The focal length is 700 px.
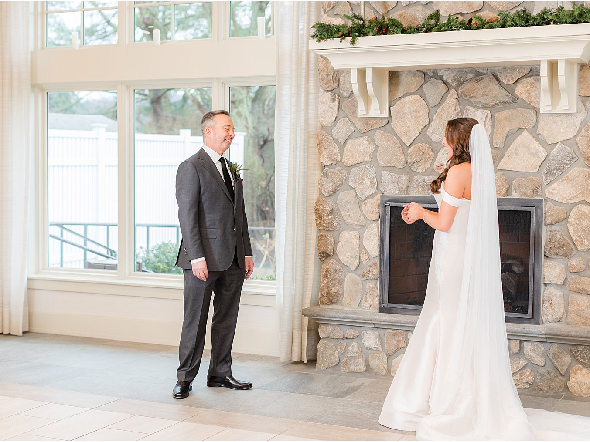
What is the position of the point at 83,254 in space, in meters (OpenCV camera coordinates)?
(-1.71, 0.27, 5.69)

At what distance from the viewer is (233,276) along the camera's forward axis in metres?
4.11

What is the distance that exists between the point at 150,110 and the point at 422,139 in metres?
2.20

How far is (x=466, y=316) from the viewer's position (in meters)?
3.33

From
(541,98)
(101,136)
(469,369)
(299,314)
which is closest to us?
(469,369)

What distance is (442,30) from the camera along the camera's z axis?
153 inches

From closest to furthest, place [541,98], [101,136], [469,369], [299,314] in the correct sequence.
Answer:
[469,369] → [541,98] → [299,314] → [101,136]

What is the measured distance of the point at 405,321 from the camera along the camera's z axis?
4223mm

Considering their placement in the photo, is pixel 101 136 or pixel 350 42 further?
pixel 101 136

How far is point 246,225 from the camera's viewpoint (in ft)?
13.9

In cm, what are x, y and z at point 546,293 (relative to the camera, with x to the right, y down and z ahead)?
(145, 42, 403)

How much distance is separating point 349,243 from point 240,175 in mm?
936

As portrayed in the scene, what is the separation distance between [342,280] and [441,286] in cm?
111

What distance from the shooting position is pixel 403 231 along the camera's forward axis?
4371 millimetres

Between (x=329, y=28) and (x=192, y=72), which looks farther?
(x=192, y=72)

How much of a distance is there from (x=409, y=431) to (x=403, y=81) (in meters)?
2.11

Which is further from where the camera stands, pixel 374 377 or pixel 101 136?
pixel 101 136

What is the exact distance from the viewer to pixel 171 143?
529 centimetres

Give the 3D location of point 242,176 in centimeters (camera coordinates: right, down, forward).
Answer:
(-38, -32, 509)

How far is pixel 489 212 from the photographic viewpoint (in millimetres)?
3333

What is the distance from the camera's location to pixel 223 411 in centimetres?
366

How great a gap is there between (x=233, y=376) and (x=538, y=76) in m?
2.53

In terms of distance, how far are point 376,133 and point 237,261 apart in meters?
1.20
